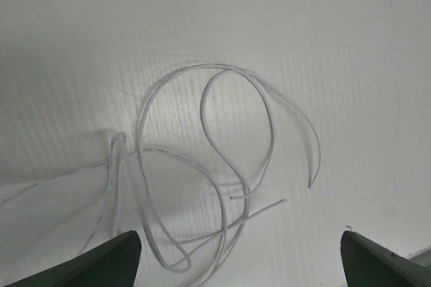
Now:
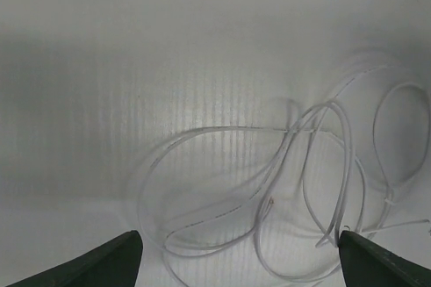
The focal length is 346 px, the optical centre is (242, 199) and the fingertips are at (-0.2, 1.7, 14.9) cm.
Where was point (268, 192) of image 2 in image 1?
[112, 226]
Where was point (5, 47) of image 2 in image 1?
out of view
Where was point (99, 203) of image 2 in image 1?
out of view
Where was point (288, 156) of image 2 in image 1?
[119, 186]
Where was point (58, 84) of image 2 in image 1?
out of view
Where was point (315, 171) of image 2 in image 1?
[155, 189]
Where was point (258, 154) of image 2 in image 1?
[85, 196]
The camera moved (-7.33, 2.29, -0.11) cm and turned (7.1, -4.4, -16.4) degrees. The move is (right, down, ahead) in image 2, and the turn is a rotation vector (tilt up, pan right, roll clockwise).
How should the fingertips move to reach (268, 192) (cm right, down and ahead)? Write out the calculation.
Match in image 1: (112, 226)
Lens distortion: small
Corrected for the turn = (112, 226) rotated by (-7.1, 4.4, 16.4) degrees = (132, 234)
Parallax in x = 132 - 268 = -136 px
Pixels from centre = 132 - 242 = -110 px
Depth = (focal length * move right - pixels from centre * move ahead) / parallax = (346 * (-7.33) - (-110) * (-0.11)) / (-136) = (-2536.18 - 12.1) / (-136) = -2548.28 / (-136) = 18.7 cm
Right of the camera = (x - centre x) * depth / focal length = (268 - 242) * 18.7 / 346 = 1.4 cm
Down from the camera = (y - centre y) * depth / focal length = (192 - 199) * 18.7 / 346 = -0.4 cm
From the fingertips = (right, down, depth) - fingertips = (1.4, -0.4, 18.7) - (-0.2, 1.7, 14.9) = (1.6, -2.1, 3.8) cm
Would the fingertips close on that exact spot? no
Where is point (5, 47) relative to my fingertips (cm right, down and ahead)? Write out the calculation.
Match in image 1: out of view, so can't triangulate
Depth by eye ≈ 13.9 cm
Right of the camera ≈ -9.7 cm
Down from the camera ≈ -6.2 cm
From the fingertips = (right, down, depth) - fingertips = (-9.7, -6.2, 13.9) - (-0.2, 1.7, 14.9) = (-9.5, -7.9, -1.0) cm
Would the fingertips close on that exact spot? no
